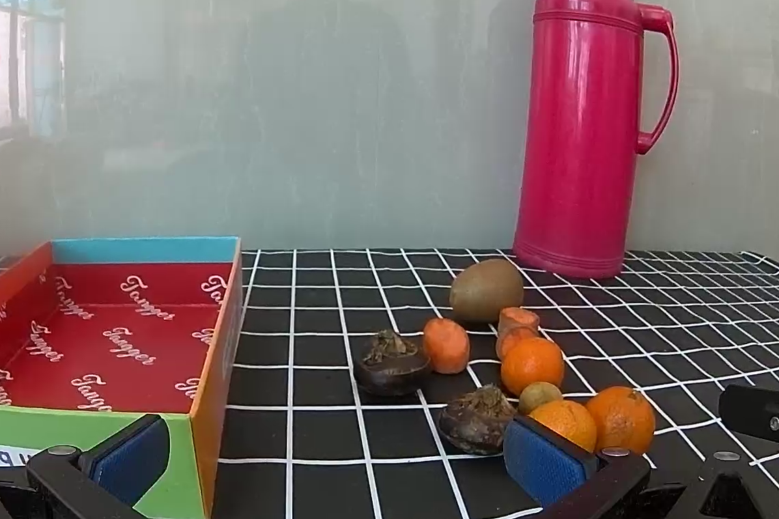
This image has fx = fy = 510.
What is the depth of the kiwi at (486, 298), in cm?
39.7
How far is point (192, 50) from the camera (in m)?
0.508
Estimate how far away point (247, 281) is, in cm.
46.7
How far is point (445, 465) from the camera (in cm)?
24.2
